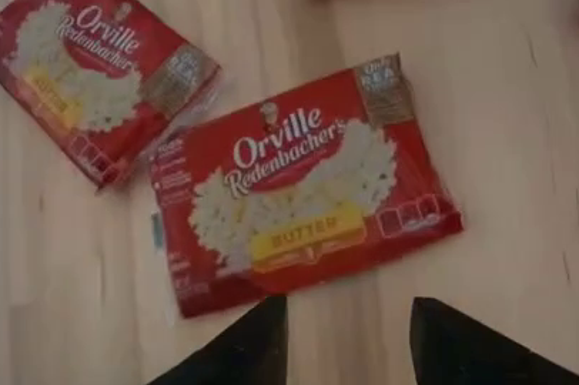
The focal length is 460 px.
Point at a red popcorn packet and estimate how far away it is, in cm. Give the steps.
Pixel: (303, 196)
Edge pixels: (165, 240), (423, 144)
Size in the image = sqrt((423 - 165)^2 + (240 - 144)^2) = 275 px
True size: about 15.1 cm
Distance = focal length * true size / size in the image = 460 * 15.1 / 275 = 25.3 cm
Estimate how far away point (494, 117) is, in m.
0.25
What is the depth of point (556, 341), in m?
0.22
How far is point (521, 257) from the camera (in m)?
0.23
